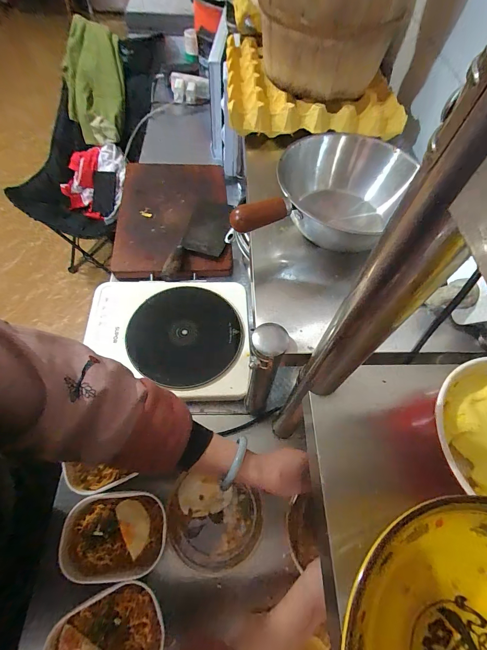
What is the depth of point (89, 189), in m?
1.364
